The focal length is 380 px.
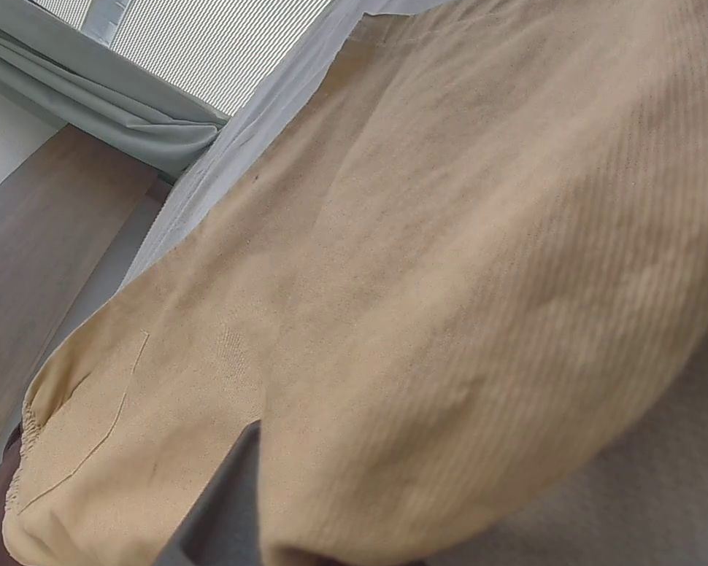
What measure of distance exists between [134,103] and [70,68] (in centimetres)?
24.6

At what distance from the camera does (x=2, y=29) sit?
2.240 ft

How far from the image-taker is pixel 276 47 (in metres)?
0.983

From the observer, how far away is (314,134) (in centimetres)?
19.6

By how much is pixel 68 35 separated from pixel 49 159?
40.6 centimetres

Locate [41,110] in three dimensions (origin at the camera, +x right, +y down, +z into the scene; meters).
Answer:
(-1.063, -0.570, 0.926)

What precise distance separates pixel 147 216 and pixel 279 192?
112.7 centimetres

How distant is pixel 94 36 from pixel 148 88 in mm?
258

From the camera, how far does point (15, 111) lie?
89.2cm

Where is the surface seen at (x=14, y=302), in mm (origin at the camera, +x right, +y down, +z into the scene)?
(-831, 80, 712)

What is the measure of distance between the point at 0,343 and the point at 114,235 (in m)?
0.468

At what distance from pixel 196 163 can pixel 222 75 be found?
299 millimetres

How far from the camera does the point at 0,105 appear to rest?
85.0 cm

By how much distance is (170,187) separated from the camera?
4.052 ft

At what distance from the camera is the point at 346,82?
0.199m

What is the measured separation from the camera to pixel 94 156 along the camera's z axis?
1041mm

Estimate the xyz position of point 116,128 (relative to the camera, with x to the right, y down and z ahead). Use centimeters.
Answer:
(-74.7, -48.1, 97.7)

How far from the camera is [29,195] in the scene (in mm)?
831
